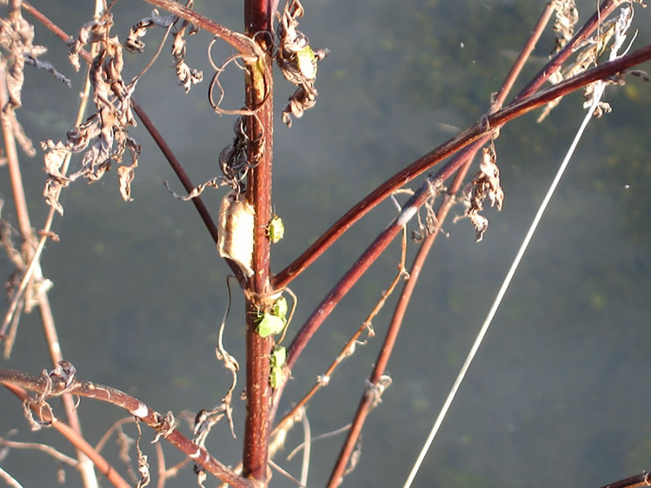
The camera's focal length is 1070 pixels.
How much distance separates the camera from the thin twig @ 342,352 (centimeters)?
43.7 cm

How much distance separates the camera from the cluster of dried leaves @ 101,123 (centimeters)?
33.4 cm

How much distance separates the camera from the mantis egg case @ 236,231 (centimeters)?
36.5 cm

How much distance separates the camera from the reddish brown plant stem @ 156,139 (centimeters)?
38.6 cm

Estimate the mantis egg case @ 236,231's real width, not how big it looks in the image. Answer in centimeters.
1.2 cm

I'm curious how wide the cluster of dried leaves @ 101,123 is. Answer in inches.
1.2 in

